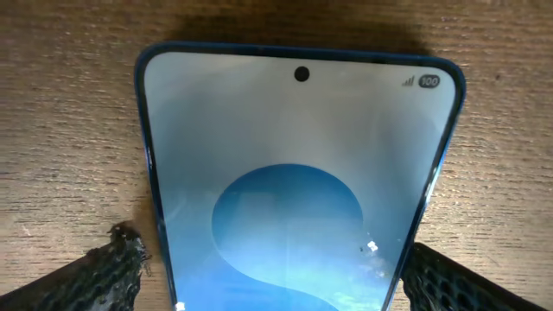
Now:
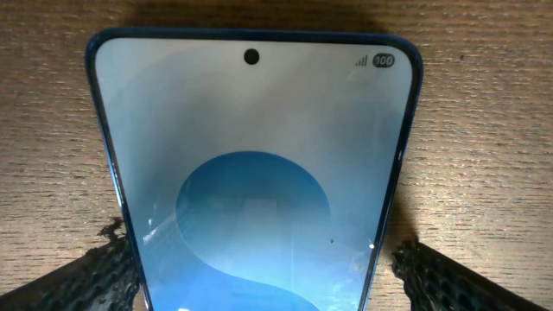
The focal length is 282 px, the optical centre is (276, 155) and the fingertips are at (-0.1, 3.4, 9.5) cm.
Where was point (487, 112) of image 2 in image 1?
[516, 129]
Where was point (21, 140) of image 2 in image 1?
[56, 146]
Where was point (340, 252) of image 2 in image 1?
[368, 260]
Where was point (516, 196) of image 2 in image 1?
[536, 208]
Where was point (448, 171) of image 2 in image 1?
[474, 184]
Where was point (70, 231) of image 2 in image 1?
[98, 235]
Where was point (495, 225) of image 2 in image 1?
[513, 234]
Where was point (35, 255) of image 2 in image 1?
[61, 258]
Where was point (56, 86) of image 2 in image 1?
[97, 95]
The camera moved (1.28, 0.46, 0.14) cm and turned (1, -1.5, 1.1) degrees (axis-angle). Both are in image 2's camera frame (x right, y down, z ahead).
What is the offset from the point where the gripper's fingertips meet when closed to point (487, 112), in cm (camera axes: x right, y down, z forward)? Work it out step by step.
Same point in image 1: (516, 129)
Lens distortion: small
With the camera's turn undone = (516, 129) rotated by (-1, 1.5, -1.1) degrees = (528, 129)
Disparity in x = 528 - 487 = 41 px
Pixels from centre = 528 - 276 = 252 px
Depth = (focal length * move right - pixels from centre * move ahead) / disparity = (282 * 1.28 - 252 * 0.14) / 41 = (360.96 - 35.28) / 41 = 325.68 / 41 = 7.9 cm
Right of the camera = (x - centre x) * depth / focal length = (487 - 276) * 7.9 / 282 = 5.9 cm
Down from the camera = (y - centre y) * depth / focal length = (112 - 155) * 7.9 / 282 = -1.2 cm
From the fingertips = (right, down, depth) - fingertips = (5.9, -1.2, 7.9) - (-0.1, 3.4, 9.5) = (6.0, -4.6, -1.6) cm
Between the fingers? no
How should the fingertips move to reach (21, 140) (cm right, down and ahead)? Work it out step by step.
Same point in image 1: (56, 146)
Lens distortion: small
With the camera's turn undone = (56, 146) rotated by (-1, 1.5, -1.1) degrees = (68, 155)
Disparity in x = 68 - 21 = 47 px
Pixels from centre = 68 - 276 = -208 px
Depth = (focal length * move right - pixels from centre * move ahead) / disparity = (282 * 1.28 - (-208) * 0.14) / 47 = (360.96 - (-29.12)) / 47 = 390.08 / 47 = 8.3 cm
Right of the camera = (x - centre x) * depth / focal length = (21 - 276) * 8.3 / 282 = -7.5 cm
Down from the camera = (y - centre y) * depth / focal length = (140 - 155) * 8.3 / 282 = -0.4 cm
From the fingertips = (right, down, depth) - fingertips = (-7.5, -0.4, 8.3) - (-0.1, 3.4, 9.5) = (-7.4, -3.8, -1.2) cm
Between the fingers? no
